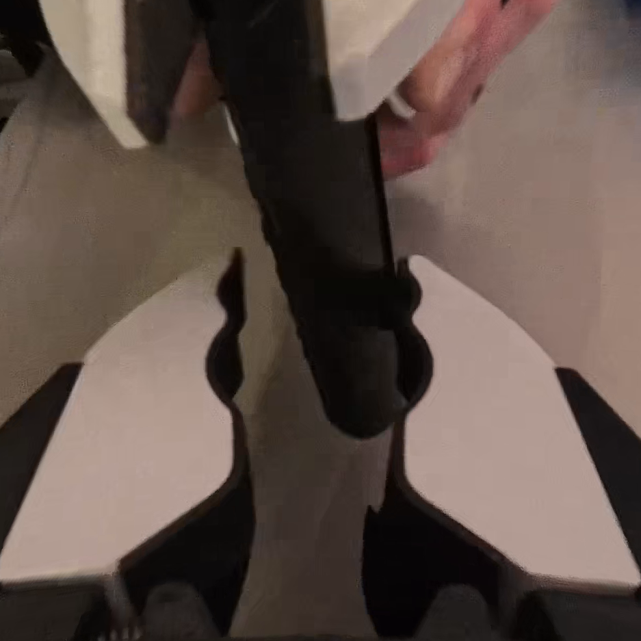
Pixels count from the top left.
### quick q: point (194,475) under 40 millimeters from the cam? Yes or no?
No.

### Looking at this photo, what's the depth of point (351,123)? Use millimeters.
That's 88 millimeters.

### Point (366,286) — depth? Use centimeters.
Estimated at 11.3 centimeters.

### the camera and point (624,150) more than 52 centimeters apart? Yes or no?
No.

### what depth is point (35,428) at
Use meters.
It's 0.080 meters away.

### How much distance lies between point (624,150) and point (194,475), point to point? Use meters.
About 0.218 meters.

